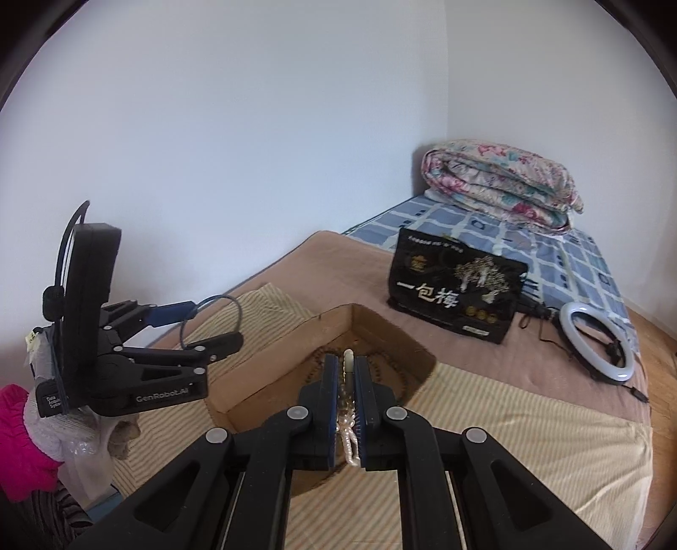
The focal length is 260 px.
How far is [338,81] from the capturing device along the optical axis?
526mm

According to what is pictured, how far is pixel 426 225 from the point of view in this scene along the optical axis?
852mm

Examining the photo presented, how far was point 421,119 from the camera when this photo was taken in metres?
0.96

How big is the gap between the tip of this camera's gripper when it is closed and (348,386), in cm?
1.6

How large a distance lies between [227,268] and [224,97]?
14.20 inches

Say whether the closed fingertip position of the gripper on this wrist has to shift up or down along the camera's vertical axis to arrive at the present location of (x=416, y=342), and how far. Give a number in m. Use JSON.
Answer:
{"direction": "down", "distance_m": 0.029}

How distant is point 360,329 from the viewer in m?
0.41

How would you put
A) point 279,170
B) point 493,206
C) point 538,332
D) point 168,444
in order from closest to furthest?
point 168,444, point 538,332, point 279,170, point 493,206

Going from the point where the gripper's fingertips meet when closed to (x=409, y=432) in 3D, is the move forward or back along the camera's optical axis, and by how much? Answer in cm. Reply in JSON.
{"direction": "back", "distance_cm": 6.0}

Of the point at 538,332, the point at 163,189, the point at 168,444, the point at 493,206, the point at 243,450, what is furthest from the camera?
the point at 493,206

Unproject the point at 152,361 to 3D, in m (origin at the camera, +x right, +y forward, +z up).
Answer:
(-0.120, 0.129, -0.043)

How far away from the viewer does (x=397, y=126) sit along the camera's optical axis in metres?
0.83

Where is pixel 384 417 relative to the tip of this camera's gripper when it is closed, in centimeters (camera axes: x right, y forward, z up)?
(1.3, -5.2, -0.4)

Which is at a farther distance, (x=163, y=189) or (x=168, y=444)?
(x=163, y=189)

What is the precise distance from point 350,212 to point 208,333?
1.890 ft

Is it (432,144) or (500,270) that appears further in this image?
(432,144)

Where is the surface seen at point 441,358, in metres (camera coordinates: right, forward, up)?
(0.162, 0.388, -0.104)

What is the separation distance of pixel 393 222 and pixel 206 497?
908 mm

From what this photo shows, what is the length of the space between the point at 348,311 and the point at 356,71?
0.69 metres

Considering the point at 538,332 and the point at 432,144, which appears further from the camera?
the point at 432,144

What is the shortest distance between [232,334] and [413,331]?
0.33 m

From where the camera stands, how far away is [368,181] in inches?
32.39

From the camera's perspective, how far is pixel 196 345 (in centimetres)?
16.1

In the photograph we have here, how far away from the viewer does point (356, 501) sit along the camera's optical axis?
0.22 m

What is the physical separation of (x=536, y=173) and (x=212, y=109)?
42.46 inches

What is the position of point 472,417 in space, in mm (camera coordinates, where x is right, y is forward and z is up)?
(181, 295, -170)

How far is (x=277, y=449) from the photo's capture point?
6.2 centimetres
